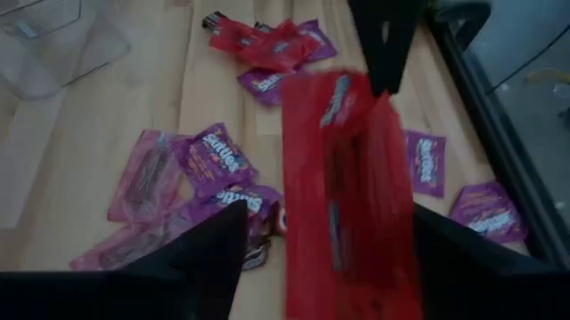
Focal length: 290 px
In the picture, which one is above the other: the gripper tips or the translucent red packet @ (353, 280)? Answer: the gripper tips
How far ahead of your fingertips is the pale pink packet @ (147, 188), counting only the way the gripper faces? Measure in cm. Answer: 18.0
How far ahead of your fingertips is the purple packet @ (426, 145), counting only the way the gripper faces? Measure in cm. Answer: 25.3
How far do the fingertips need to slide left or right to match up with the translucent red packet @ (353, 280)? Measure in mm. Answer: 13 to the right
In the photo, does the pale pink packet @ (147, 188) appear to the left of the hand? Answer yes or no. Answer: yes
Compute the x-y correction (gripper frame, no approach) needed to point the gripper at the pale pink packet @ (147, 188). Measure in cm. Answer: 15.9 to the left / 7.7 down
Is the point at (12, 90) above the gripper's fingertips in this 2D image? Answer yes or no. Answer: yes
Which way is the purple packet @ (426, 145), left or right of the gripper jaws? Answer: right
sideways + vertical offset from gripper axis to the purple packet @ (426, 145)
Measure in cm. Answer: 16.3 to the right / 5.3 down
